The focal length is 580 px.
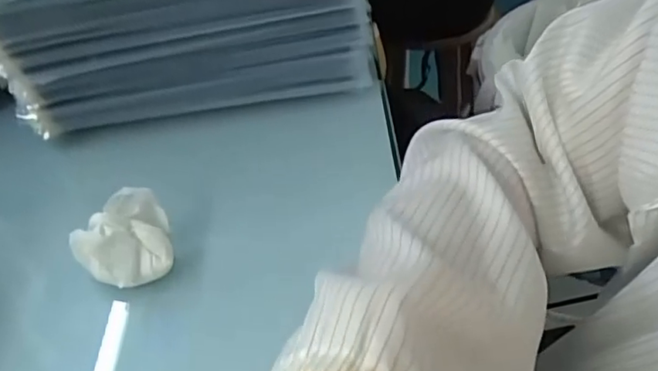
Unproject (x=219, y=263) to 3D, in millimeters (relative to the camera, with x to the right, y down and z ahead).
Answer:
(-111, 79, 588)

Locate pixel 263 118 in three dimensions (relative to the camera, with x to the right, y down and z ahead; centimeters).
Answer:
(-5.6, -5.7, 49.2)

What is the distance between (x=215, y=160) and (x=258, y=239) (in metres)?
0.105

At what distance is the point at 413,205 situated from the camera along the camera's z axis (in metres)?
0.291

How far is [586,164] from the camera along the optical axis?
312 mm

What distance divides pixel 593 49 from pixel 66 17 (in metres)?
0.347

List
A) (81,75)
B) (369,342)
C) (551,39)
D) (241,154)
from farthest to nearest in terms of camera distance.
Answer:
1. (241,154)
2. (81,75)
3. (551,39)
4. (369,342)

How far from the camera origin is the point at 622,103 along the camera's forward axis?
28.5cm

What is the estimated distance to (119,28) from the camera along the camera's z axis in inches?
16.51

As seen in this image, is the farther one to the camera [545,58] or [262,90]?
[262,90]

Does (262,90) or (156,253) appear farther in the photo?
(262,90)

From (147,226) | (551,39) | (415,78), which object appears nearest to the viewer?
(551,39)

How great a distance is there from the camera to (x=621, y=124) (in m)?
0.290

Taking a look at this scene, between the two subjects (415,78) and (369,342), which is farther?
(415,78)

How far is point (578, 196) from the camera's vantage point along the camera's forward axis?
31.6 cm

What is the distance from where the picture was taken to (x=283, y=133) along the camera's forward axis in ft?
1.669

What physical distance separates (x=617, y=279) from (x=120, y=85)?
382 millimetres

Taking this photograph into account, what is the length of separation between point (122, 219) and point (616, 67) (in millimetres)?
288

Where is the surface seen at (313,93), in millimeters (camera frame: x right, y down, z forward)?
(-13, -77, 482)

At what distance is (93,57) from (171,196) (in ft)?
0.510

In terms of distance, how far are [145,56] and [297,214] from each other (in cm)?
21.7

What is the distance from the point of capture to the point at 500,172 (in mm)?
316

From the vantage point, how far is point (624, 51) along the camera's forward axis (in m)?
0.280
